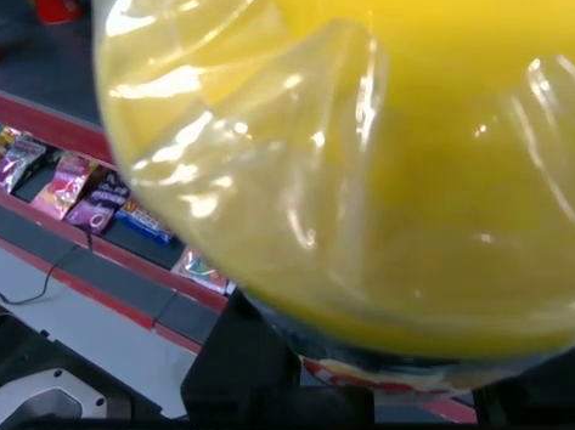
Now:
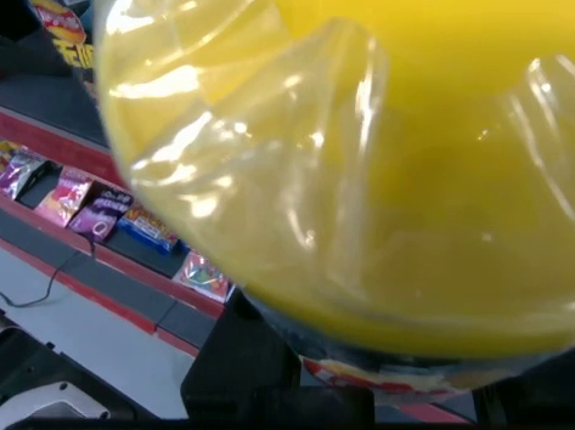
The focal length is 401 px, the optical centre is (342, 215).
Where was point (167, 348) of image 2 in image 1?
[166, 343]
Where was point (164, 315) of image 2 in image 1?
[163, 309]
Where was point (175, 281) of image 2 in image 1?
[174, 272]
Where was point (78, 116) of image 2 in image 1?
[74, 97]
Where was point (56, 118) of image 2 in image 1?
[51, 99]
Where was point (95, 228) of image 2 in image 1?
[92, 221]
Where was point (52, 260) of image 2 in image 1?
[49, 256]
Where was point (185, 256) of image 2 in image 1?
[183, 248]
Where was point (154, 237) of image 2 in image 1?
[153, 228]
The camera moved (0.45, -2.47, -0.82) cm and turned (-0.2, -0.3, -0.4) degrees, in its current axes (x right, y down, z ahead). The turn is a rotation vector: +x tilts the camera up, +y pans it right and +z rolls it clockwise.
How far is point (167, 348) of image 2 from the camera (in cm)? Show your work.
In image 1: (166, 343)
Lens distortion: small
With the camera's turn undone = (166, 343) rotated by (0.2, 0.3, 0.4) degrees = (168, 340)
Shift in y = 340 - 348 = -8 px, too small to triangulate
Depth ~ 122.0 cm
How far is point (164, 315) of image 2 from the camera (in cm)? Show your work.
In image 1: (163, 309)
Lens distortion: small
With the camera's turn undone = (163, 309) rotated by (0.2, 0.3, 0.4) degrees = (165, 306)
Shift in y = 306 - 315 = -9 px, too small to triangulate
Depth ~ 119.9 cm
